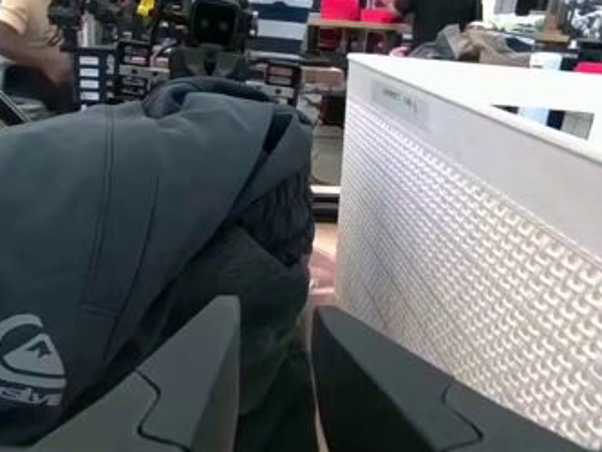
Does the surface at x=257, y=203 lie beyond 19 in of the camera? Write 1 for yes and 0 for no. 0
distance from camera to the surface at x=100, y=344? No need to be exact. Approximately 7 in
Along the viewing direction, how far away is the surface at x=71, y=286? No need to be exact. Approximately 7 in
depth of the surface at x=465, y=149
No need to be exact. Approximately 8 in
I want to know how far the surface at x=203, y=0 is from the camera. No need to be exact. Approximately 22 in
